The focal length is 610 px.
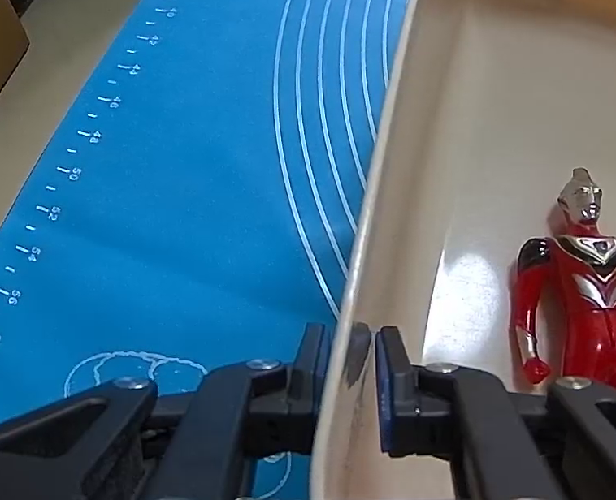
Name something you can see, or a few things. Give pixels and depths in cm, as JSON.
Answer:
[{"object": "blue mat", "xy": [209, 118], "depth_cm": 25.0}]

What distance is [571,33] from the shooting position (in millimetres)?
261

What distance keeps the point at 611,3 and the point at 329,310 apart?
0.679 feet

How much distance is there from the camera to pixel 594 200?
206mm

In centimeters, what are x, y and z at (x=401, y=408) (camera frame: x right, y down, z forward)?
(1.5, 2.6, 9.7)

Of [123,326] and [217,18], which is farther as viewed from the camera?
[217,18]

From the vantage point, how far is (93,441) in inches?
2.81

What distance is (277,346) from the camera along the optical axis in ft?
0.69

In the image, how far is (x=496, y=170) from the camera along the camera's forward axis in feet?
0.77

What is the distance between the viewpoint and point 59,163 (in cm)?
24.4

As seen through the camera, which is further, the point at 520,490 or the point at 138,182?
the point at 138,182

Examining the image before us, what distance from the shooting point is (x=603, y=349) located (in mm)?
181

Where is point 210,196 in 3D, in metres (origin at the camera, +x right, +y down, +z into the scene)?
(-0.038, -0.021, 0.235)

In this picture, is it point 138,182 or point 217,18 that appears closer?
point 138,182

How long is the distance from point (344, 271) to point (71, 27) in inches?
33.82

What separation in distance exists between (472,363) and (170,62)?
0.18 metres

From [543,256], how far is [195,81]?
6.44 inches

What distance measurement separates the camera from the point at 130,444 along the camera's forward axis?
0.251ft
